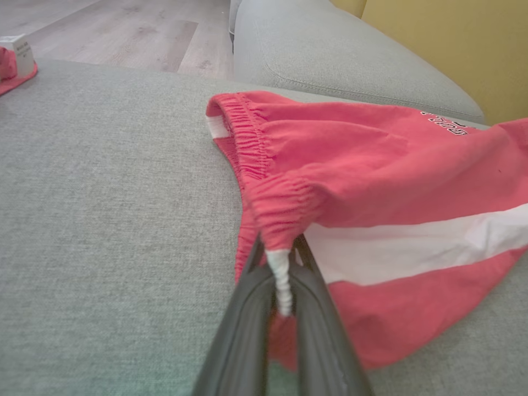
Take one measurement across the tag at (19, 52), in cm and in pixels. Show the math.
True size ~ 3.4 cm
Opposite edges: (7, 36), (32, 70)
Size in pixels = sqrt((32 - 7)**2 + (70 - 36)**2) = 42 px
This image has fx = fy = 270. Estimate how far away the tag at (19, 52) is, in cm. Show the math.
Depth = focal length * true size / size in pixels = 270 * 3.4 / 42 = 21.9 cm
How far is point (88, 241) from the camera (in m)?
0.13
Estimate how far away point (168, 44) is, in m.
1.45
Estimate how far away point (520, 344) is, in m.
0.14
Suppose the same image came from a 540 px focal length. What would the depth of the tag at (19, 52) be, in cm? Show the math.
Depth = focal length * true size / size in pixels = 540 * 3.4 / 42 = 43.7 cm
